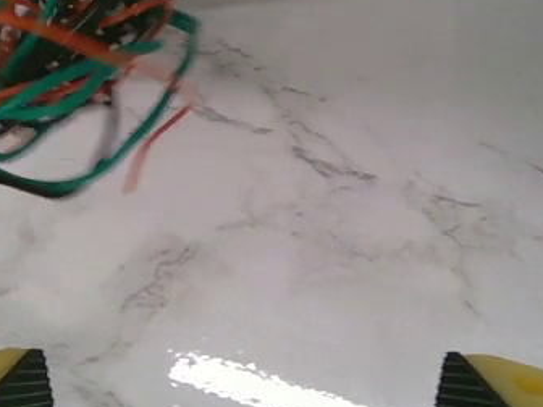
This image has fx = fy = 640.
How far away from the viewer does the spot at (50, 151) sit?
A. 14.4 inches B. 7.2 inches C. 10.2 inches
C.
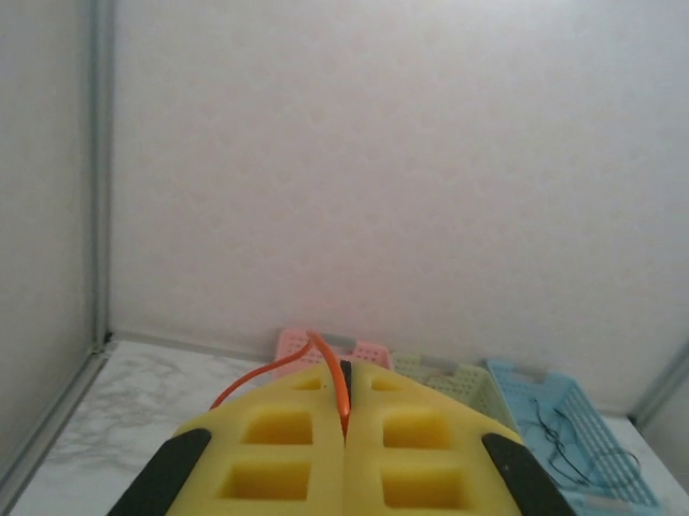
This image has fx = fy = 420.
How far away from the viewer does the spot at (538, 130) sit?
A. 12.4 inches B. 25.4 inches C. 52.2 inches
B.
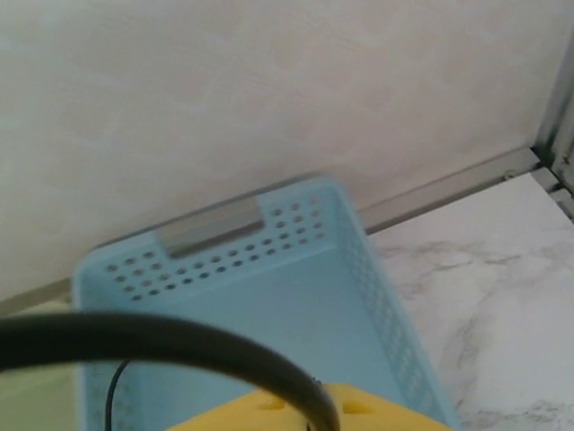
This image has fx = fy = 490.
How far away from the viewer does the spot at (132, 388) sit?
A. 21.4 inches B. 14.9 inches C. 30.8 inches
B.
